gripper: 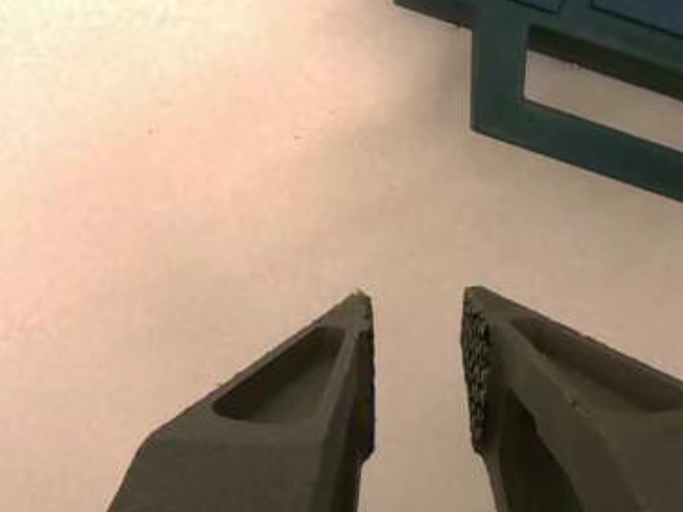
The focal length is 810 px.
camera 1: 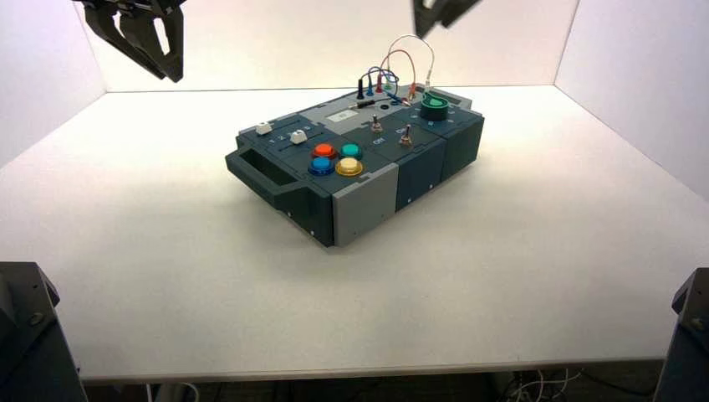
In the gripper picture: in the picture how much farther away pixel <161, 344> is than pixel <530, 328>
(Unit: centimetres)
Roughly 24.7 centimeters.

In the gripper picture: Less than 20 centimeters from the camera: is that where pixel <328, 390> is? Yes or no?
Yes.

